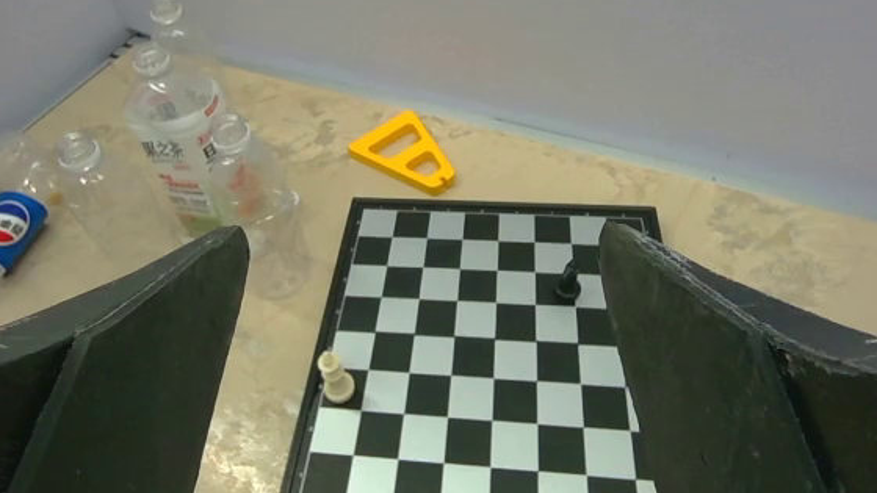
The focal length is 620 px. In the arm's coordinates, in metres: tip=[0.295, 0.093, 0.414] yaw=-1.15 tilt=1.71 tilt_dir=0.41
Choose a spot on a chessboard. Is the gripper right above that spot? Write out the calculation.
Chessboard: pixel (487, 420)
Spot straight below the gripper: below the image
Error right in the image ≈ 0.015 m
Error up in the image ≈ 0.125 m
Image right, in the arm's axes = (cos(yaw), sin(yaw)) = (cos(-1.15), sin(-1.15)) = (0.408, -0.913)
Image up, in the arm's axes = (-sin(yaw), cos(yaw)) = (0.913, 0.408)
Move = error right × image right + error up × image up = 0.015 × (0.408, -0.913) + 0.125 × (0.913, 0.408) = (0.120, 0.037) m
Goal = tip + move = (0.295, 0.093) + (0.120, 0.037) = (0.415, 0.130) m
Length of the move = √(0.120² + 0.037²) = 0.126 m
Lined up (within 0.02 m)? 0.126 ≥ 0.02, so no
